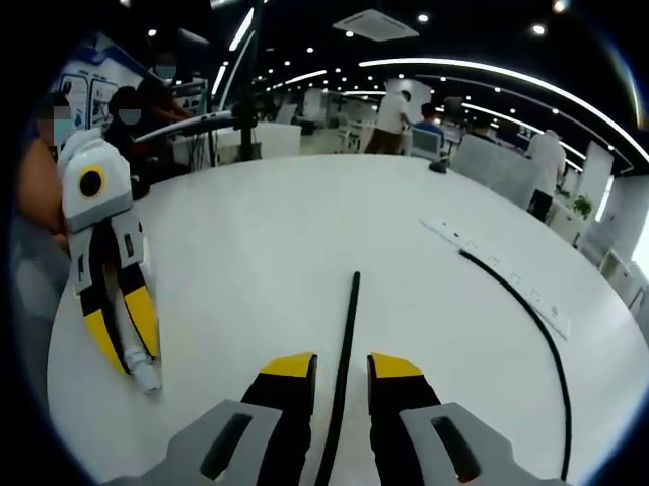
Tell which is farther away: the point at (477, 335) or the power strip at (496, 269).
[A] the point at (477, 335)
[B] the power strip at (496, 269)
[B]
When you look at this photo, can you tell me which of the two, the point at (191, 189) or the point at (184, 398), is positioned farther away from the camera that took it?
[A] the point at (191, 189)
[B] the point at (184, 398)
[A]
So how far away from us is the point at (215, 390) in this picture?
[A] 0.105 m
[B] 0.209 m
[A]
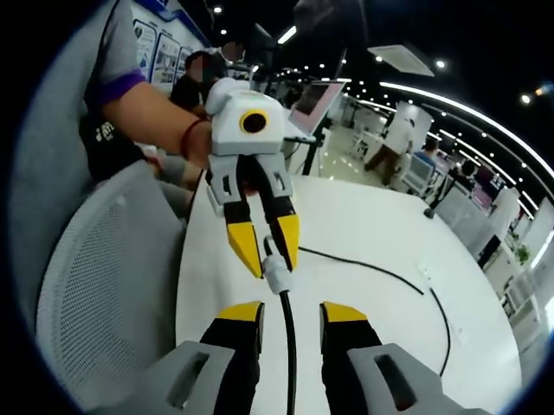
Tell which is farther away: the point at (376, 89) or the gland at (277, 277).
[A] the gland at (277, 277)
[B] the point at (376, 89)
[B]
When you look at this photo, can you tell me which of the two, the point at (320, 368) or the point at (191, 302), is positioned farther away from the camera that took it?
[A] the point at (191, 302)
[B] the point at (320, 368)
[A]
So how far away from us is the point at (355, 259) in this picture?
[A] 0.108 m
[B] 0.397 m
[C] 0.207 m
[B]
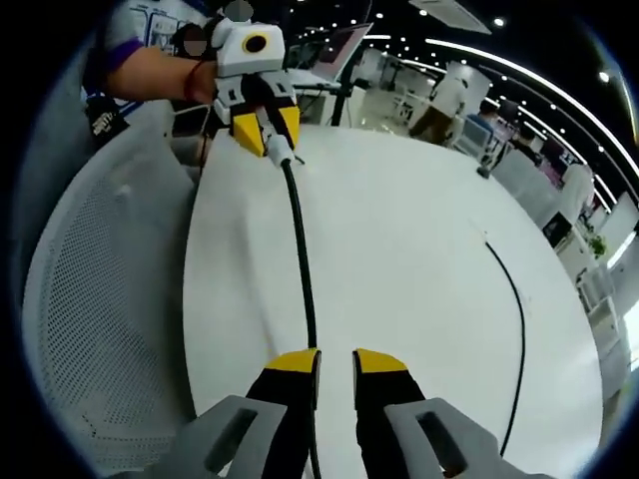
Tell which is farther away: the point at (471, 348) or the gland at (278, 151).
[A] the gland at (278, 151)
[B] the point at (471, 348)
[B]
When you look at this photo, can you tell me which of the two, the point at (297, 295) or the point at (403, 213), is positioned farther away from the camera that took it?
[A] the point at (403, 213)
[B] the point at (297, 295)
[A]
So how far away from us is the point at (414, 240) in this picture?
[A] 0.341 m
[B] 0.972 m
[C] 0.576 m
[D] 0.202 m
[A]
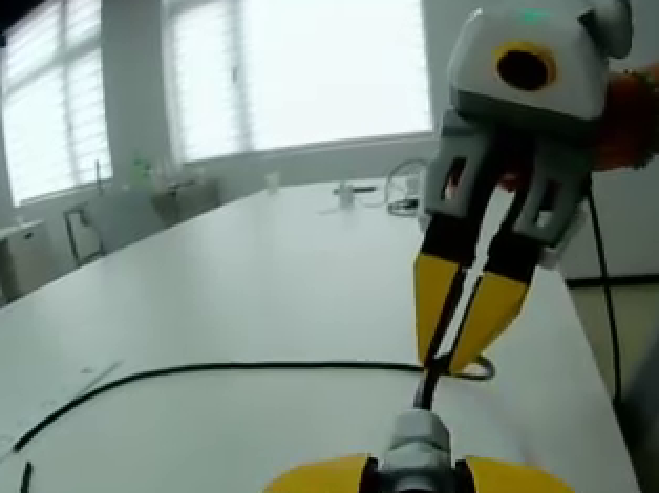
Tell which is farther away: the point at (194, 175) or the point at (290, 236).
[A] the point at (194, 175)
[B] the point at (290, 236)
[A]
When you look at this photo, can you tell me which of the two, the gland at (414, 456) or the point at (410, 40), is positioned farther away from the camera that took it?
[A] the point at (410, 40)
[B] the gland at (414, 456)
[A]
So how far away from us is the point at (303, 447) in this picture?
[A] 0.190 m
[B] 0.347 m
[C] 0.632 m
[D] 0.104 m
[B]
